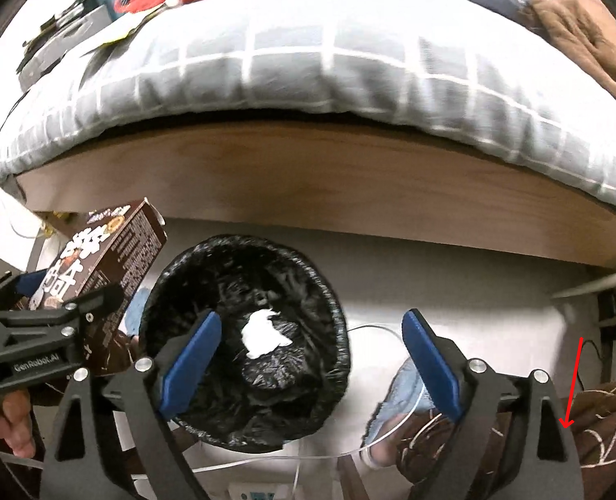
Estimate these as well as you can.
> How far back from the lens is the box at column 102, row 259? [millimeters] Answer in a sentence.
It's roughly 121 mm from the lens.
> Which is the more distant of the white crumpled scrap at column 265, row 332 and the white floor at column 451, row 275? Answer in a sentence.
I think the white floor.
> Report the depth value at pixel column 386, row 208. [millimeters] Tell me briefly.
About 262 mm.
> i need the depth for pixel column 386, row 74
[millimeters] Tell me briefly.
115 mm, roughly.
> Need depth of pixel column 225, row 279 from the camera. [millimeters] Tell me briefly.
About 383 mm from the camera.
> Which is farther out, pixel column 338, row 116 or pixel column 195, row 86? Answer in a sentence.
It would be pixel column 338, row 116.
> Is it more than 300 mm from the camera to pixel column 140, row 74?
No
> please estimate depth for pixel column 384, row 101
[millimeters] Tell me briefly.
129 mm.
